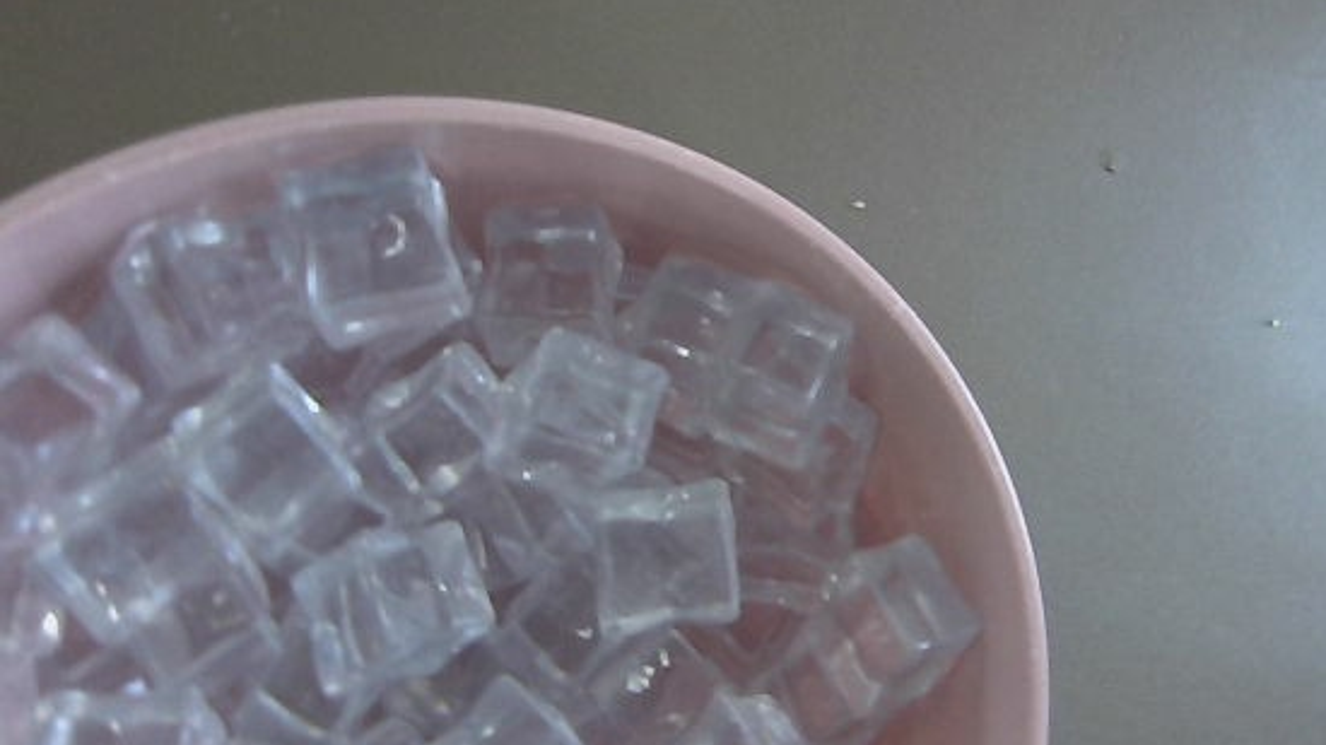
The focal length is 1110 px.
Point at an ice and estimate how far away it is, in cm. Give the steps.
Location: (555, 256)
Opposite edges: (480, 286), (615, 286)
Span in pixels = 615 - 480 = 135 px
Physical span ≈ 2.3 cm
Distance from the camera = focal length × physical span / span in pixels = 1110 × 2.3 / 135 = 18.9 cm
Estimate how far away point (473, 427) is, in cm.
19.8
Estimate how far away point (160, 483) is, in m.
0.181
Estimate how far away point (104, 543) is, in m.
0.179
